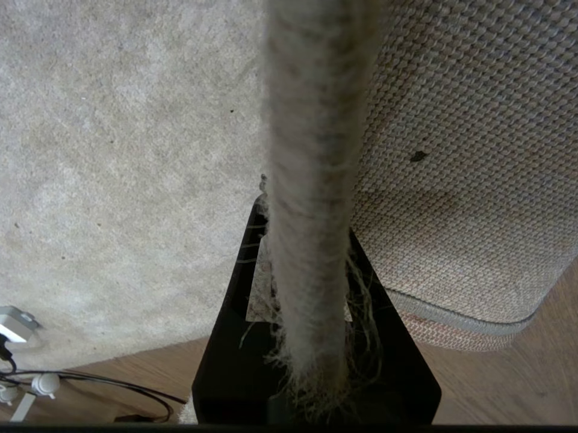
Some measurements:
> How much further away from here is the spot at pixel column 46, row 325 than the spot at pixel column 236, row 223 in mm? Roughly is fine. Leave out the unit.
210
> In this picture, how far from the camera is the spot at pixel column 186, row 375 in mm? Roughly is fine. Leave out the unit.
599
> Please identify which of the spot at pixel column 65, row 190 and the spot at pixel column 142, row 133 is nearest the camera.
spot at pixel column 142, row 133
> What's the range from the camera to the spot at pixel column 65, row 224 in mm? Roughly is fine. Leave out the unit.
346
> Does the spot at pixel column 236, row 218 lie beyond 100 mm of the camera? (yes/no)
Yes.
> Calculate the distance from the spot at pixel column 142, row 133 to the spot at pixel column 236, row 218. (in mm) Roughly is fine. Leave out the unit.
99
